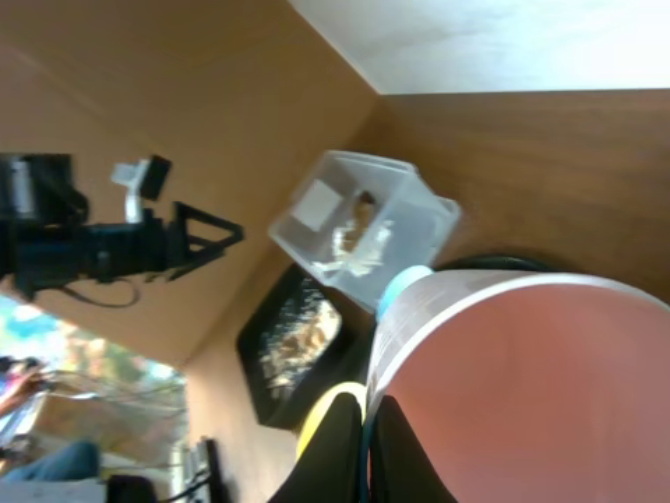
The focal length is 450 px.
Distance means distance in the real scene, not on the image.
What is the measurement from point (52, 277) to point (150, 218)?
10.3 cm

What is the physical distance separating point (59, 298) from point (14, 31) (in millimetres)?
501

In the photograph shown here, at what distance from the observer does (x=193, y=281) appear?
1.049 meters

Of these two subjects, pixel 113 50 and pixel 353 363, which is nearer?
pixel 353 363

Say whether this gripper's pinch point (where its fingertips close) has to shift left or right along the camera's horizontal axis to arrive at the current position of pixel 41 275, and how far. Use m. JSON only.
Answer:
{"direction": "left", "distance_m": 0.283}

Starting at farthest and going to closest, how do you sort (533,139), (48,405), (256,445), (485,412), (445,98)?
1. (48,405)
2. (445,98)
3. (256,445)
4. (533,139)
5. (485,412)

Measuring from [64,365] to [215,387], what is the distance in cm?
198.8

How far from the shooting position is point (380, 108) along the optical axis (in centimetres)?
106.0

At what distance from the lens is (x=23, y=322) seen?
2339 millimetres

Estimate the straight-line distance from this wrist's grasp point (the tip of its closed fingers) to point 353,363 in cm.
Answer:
51.8

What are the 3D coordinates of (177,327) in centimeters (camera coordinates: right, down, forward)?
(-35.7, 17.5, 106.4)

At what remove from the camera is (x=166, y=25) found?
90.5cm

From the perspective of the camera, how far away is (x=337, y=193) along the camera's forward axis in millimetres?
847

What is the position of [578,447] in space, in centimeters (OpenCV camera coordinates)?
(6.6, 5.3, 11.8)

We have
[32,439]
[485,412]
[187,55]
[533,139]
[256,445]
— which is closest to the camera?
[485,412]

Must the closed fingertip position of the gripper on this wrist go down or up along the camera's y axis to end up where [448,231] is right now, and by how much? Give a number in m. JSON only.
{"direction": "up", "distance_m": 0.062}

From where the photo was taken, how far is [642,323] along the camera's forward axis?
98 millimetres

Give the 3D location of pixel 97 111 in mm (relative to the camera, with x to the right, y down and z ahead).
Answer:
(-458, -272, 903)

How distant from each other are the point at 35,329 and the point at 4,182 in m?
2.333

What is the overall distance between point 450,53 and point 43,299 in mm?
907

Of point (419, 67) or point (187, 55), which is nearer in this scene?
point (419, 67)

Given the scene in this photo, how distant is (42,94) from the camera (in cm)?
86.8

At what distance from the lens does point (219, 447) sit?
2.461 feet

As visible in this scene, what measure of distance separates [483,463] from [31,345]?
2.775 meters

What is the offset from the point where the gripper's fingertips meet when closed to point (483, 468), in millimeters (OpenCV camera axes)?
(37, 28, 33)

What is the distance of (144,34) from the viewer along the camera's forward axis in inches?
35.27

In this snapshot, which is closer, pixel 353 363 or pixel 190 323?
pixel 353 363
